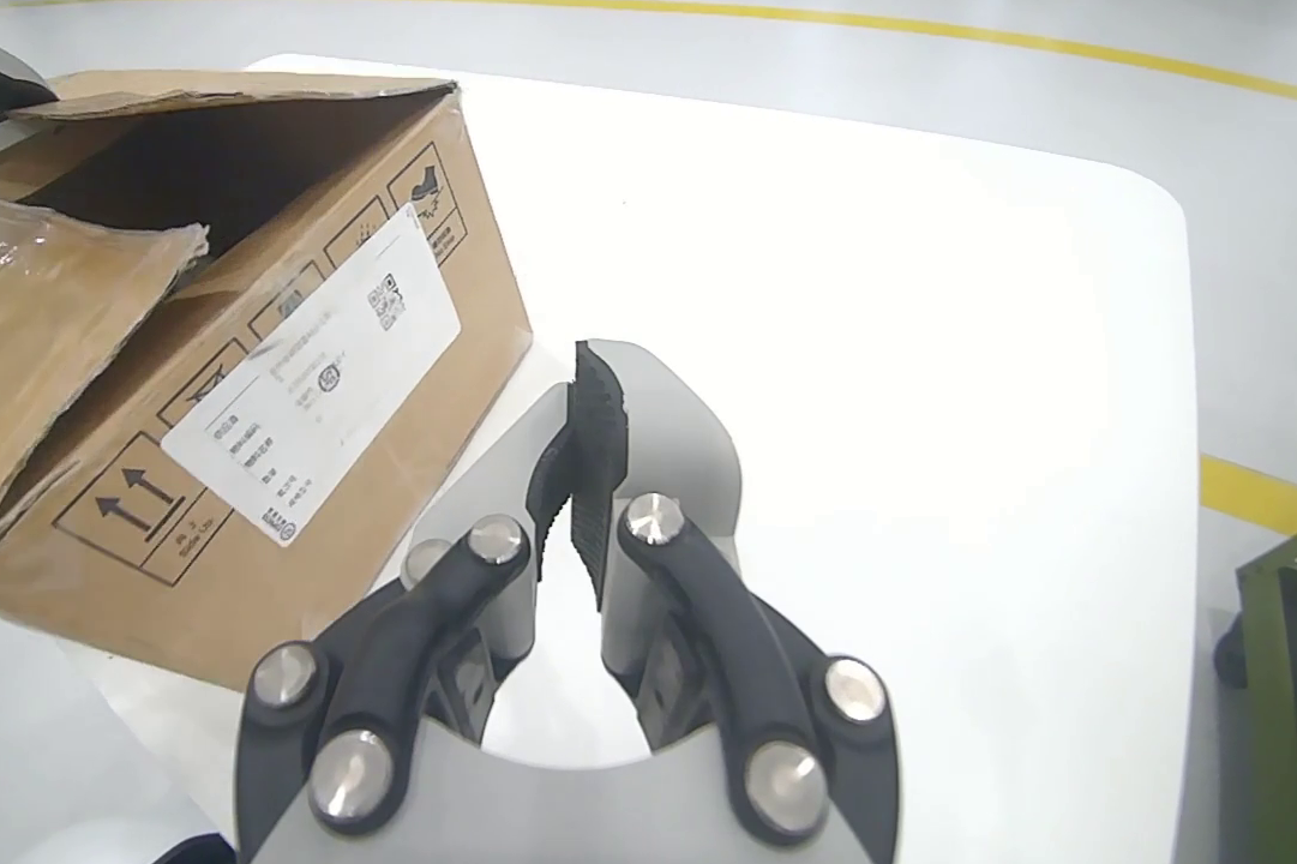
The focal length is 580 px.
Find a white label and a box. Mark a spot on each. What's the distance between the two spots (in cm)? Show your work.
White label: at (286, 424), depth ≈ 20.5 cm
Box: at (157, 411), depth ≈ 16.2 cm
Difference in the image plane ≈ 1.7 cm
Depth difference = 20.5 - 16.2 = 4.3 cm
Straight-line distance = sqrt(difference in the image plane^2 + depth difference^2) = sqrt(1.7^2 + 4.3^2) = 4.6 cm
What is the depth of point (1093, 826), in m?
0.187
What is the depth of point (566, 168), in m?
0.478
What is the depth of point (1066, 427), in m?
0.277
